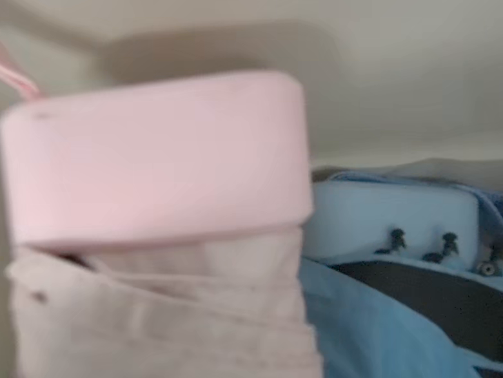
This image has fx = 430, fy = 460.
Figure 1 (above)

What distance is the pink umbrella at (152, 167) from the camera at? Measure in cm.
Around 6.7 cm
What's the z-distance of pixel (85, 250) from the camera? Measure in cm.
Around 6.6 cm
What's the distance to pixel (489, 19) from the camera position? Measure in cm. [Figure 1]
Around 8.5 cm
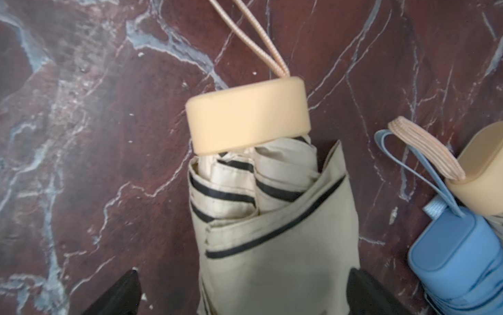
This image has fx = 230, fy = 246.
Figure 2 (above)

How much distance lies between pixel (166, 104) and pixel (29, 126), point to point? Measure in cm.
Around 5.8 cm
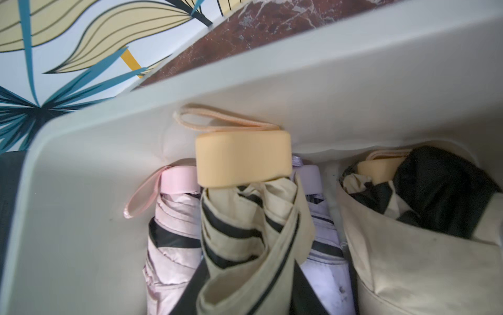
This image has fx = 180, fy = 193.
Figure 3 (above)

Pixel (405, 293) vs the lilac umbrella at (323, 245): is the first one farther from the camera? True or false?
False
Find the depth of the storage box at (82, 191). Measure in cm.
Around 13.3 cm
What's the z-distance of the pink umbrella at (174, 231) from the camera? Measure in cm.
Around 15.0 cm
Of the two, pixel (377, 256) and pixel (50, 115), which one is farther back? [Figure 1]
Pixel (377, 256)
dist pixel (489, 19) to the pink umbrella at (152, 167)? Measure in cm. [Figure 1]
Around 6.4 cm
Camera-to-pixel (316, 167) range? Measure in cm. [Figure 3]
Around 15.8 cm
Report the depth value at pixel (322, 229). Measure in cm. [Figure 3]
Around 13.9 cm
